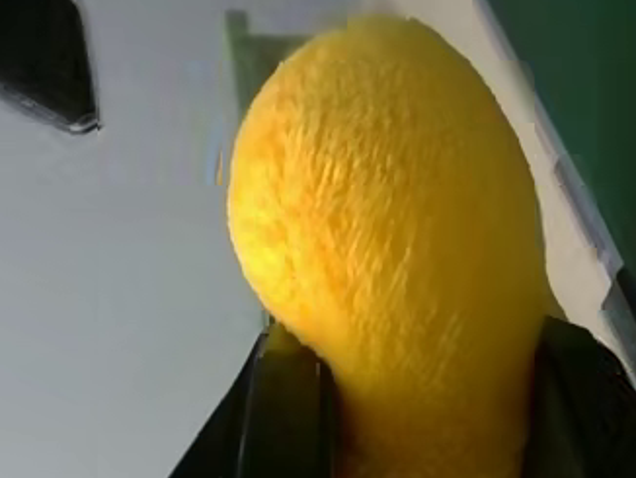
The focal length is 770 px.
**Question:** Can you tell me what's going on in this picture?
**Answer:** A close-up shows a fuzzy yellow rounded object between dark gripper fingers, with a pale grey surface behind it and a green area at the upper right.

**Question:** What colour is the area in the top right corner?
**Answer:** Dark green

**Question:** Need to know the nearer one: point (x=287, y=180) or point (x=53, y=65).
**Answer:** Point (x=287, y=180)

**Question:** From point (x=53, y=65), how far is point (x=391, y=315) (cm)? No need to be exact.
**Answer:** 14 cm

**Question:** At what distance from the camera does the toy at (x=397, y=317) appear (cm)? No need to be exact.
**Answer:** 7 cm

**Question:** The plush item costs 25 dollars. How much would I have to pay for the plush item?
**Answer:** The plush item costs 25 dollars.

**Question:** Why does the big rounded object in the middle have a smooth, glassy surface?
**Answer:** It isn't smooth or glassy; its surface looks fuzzy and soft.

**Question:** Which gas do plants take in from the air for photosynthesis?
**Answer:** Carbon dioxide

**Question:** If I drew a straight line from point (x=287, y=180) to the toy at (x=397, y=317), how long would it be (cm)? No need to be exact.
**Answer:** 2 cm

